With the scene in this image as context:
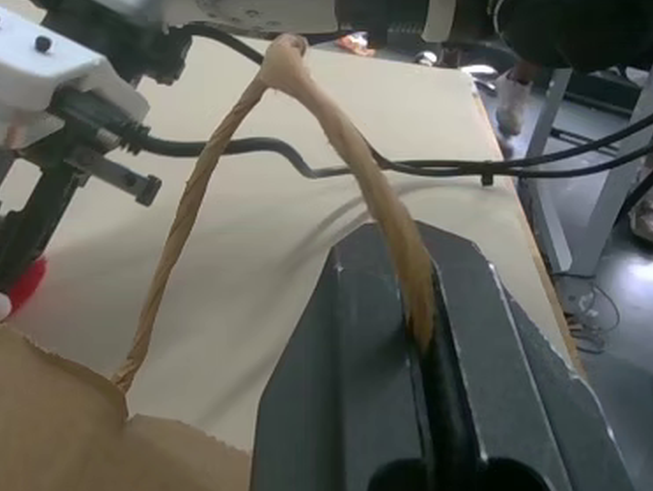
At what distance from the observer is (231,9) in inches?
12.05

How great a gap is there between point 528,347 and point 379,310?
0.049 feet

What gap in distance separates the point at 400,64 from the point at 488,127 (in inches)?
6.98

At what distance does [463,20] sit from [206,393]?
0.202 metres

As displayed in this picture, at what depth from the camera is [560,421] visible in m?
0.062

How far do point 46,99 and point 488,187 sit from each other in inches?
14.38

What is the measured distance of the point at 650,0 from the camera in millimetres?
278

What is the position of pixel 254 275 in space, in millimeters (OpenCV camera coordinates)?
(-40, 16, 390)

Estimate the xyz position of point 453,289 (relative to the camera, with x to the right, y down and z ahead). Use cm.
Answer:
(1.3, 0.4, 7.2)

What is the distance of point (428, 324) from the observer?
0.229 ft

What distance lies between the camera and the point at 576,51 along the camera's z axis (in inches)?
11.75

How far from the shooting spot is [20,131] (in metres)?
0.241

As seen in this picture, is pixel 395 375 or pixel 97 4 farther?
pixel 97 4

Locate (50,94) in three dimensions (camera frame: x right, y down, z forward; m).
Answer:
(-0.096, -0.053, 0.237)

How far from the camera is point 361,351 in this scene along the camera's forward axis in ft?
0.216

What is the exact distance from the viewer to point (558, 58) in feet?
1.013

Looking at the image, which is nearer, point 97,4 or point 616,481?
point 616,481

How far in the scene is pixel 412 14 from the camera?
31.0cm

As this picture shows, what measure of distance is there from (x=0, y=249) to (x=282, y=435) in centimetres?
27.7

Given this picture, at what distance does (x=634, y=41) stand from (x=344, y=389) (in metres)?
0.285
